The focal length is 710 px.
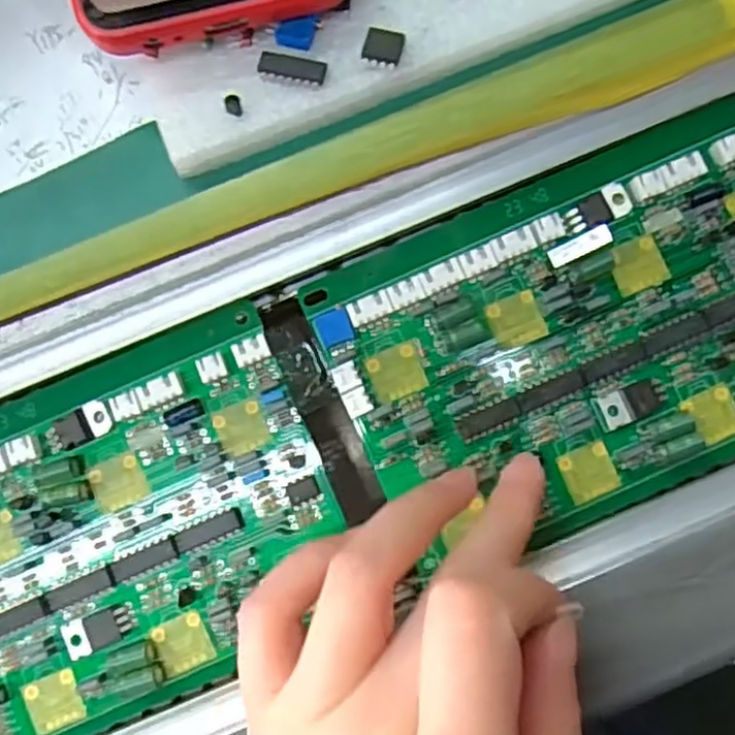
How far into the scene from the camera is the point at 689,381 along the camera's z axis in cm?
21.1

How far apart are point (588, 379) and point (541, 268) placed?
0.117 ft

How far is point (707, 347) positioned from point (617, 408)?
0.033 metres

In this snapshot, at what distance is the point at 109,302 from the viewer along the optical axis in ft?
0.685

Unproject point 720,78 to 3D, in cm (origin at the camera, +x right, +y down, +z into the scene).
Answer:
(10.5, -8.6, 21.4)

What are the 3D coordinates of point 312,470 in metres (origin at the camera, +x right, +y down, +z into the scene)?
(-0.016, 0.030, 0.212)

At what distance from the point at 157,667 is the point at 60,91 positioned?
0.174 m

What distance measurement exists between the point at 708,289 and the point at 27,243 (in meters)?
0.203

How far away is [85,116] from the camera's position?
21.5 cm

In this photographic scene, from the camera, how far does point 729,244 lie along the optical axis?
0.215 metres

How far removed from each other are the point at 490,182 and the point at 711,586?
13.0cm

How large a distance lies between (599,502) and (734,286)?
76mm

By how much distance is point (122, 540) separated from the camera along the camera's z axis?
0.210 m

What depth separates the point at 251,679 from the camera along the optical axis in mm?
164

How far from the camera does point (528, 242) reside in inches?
8.35

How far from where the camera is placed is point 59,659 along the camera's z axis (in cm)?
20.8

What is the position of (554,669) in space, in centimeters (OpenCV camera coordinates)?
(4.1, 6.6, 15.7)

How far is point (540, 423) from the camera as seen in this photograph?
0.212 metres
